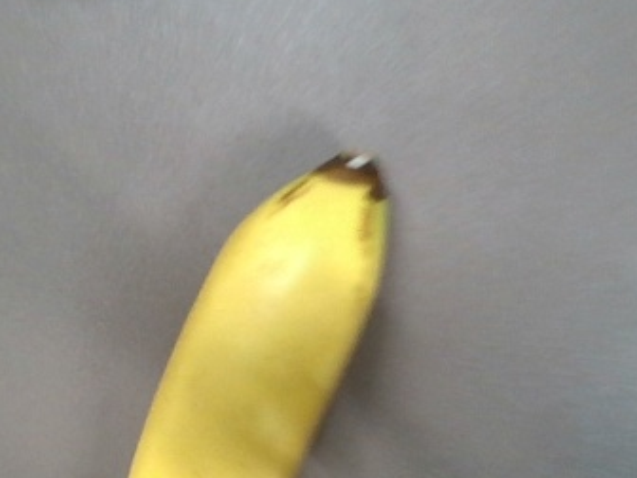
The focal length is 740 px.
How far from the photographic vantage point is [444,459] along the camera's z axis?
18.4 centimetres

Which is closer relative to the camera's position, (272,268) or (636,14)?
(272,268)

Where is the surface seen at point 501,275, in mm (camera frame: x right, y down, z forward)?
(43, 9, 179)

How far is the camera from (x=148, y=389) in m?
0.187

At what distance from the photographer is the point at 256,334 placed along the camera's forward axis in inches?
5.88

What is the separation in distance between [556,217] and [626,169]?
0.018 meters

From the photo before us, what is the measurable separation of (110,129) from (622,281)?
128 millimetres

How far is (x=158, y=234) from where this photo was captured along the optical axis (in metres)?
0.183

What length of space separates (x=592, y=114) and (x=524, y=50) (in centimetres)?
2.1

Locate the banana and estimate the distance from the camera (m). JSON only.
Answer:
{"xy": [239, 412], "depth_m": 0.150}

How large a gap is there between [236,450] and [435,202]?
0.244ft

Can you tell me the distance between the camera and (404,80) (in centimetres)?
17.6

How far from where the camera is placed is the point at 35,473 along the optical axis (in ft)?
0.626

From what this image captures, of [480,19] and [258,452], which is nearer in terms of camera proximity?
[258,452]

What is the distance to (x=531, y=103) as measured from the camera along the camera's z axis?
175mm

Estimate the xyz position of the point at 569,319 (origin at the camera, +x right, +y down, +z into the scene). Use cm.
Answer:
(6.0, 2.0, 17.9)

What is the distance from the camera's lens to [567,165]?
6.91 inches
